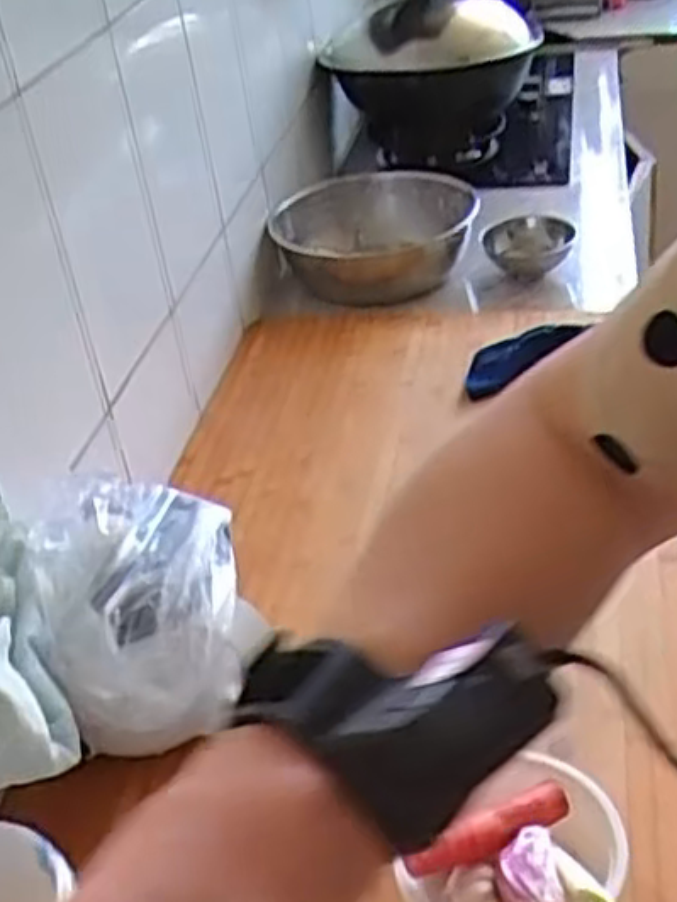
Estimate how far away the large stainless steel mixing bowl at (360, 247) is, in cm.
167.9
